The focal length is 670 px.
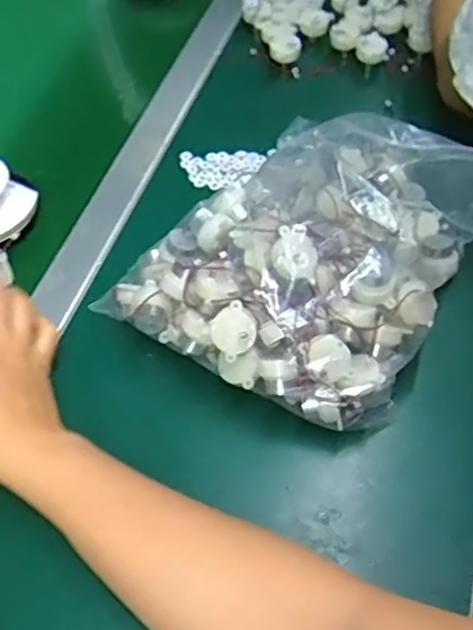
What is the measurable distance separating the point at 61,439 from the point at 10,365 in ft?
0.216

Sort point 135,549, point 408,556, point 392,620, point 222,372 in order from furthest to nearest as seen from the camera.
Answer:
point 222,372 → point 408,556 → point 135,549 → point 392,620

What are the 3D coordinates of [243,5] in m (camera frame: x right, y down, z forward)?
(0.009, -0.346, 0.771)

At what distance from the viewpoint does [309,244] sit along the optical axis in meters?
0.455

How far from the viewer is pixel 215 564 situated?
374 mm

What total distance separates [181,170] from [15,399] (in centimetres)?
29.9

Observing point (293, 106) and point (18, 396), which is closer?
point (18, 396)

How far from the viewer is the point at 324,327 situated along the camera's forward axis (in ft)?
1.525

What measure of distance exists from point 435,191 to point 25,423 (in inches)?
15.82

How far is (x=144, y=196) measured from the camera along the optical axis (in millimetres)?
634

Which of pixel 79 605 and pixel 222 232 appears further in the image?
pixel 222 232

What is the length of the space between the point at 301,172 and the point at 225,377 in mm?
213

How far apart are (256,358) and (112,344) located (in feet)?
0.403

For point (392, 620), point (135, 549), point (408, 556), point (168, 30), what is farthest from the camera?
point (168, 30)

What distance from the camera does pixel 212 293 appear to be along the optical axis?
18.82 inches

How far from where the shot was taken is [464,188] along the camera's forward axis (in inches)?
22.67

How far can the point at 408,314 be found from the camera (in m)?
0.471

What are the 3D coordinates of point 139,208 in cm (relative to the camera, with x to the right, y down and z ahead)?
(-9.0, -9.8, 62.7)

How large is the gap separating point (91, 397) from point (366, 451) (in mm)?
210

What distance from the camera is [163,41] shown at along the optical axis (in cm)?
92.2

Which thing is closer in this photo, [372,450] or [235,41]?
[372,450]

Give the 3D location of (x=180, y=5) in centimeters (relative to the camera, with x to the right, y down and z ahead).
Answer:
(-7.0, -39.5, 88.2)

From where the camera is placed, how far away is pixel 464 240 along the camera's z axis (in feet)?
1.787
